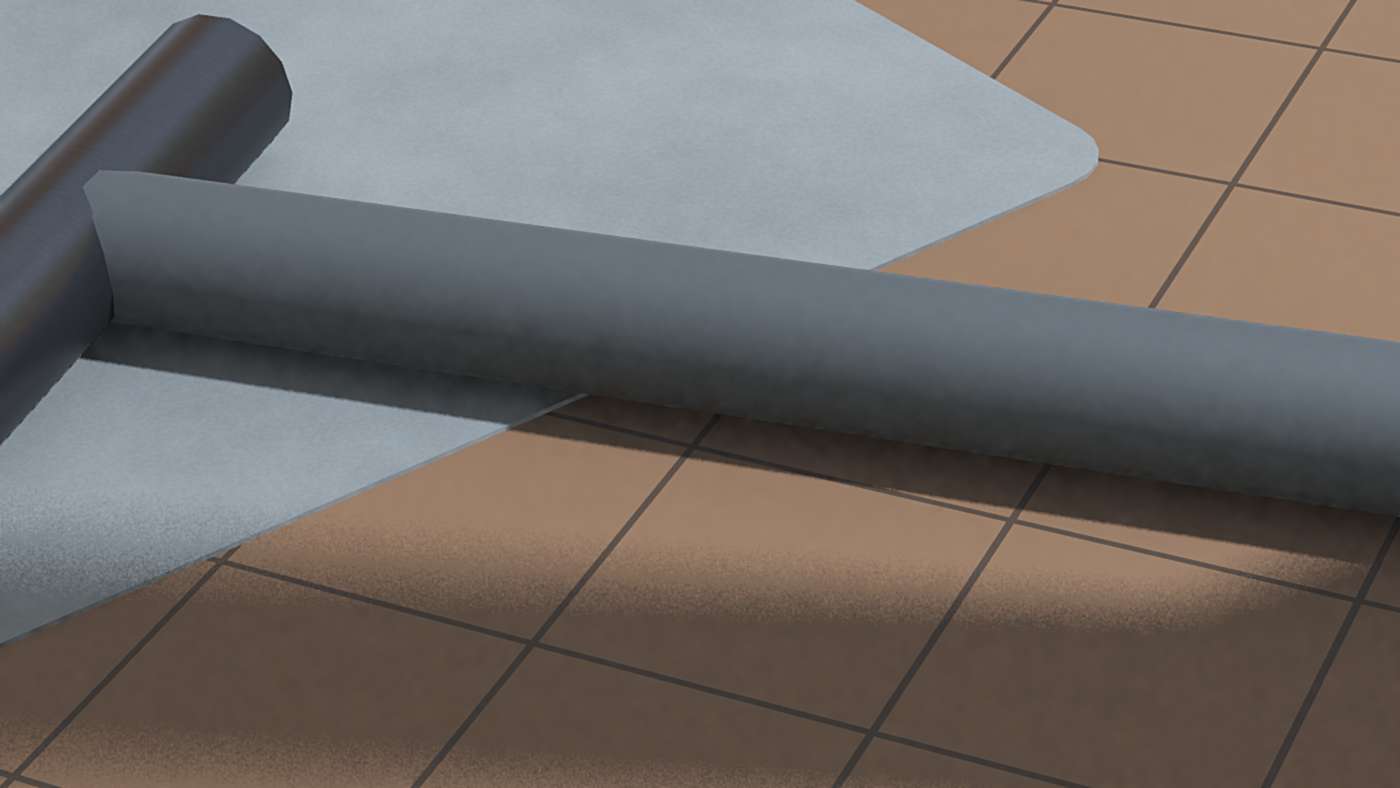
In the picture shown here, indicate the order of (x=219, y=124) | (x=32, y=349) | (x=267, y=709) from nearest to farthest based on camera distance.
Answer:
(x=267, y=709), (x=32, y=349), (x=219, y=124)

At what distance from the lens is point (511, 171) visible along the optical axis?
0.567 meters

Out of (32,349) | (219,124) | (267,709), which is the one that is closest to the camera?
(267,709)

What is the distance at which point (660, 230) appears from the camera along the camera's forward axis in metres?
0.548

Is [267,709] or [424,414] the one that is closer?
[267,709]

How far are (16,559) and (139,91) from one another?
0.325 ft

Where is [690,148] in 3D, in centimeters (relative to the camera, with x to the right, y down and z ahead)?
(-0.2, -4.3, 57.0)

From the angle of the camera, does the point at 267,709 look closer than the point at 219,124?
Yes

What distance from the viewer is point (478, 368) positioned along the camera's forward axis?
50.1 cm

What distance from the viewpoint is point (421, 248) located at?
19.67 inches

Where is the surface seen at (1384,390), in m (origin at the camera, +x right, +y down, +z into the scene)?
(0.096, 0.000, 0.455)

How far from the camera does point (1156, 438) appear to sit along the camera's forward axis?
465 millimetres

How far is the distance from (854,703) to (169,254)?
0.461 ft

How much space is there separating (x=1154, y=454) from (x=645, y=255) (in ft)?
0.274

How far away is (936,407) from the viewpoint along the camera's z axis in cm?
47.5

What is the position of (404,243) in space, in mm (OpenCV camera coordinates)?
(-46, -23, 501)

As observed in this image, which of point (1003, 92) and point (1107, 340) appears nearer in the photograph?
point (1107, 340)

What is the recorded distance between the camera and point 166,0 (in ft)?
2.066

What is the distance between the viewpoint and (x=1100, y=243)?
0.538 meters

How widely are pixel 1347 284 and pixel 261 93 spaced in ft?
0.613

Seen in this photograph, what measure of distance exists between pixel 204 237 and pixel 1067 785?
16.9 cm

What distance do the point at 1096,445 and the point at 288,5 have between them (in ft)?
0.732

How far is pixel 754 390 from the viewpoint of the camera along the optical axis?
48.4cm
